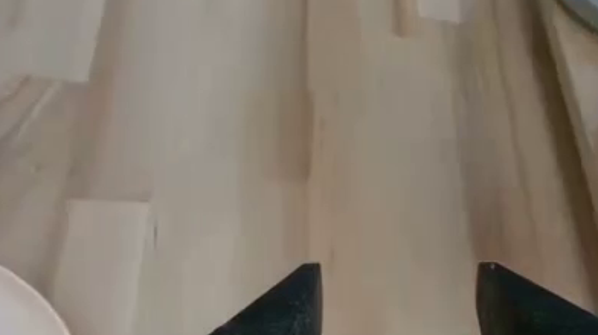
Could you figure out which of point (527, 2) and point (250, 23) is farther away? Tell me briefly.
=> Probably point (527, 2).
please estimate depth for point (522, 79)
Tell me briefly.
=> About 400 millimeters.
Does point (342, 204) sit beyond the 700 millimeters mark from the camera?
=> no
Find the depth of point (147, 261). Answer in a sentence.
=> It's 285 millimeters away.
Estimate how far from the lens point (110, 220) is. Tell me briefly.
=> About 293 millimeters.
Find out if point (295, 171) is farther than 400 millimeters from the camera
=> no
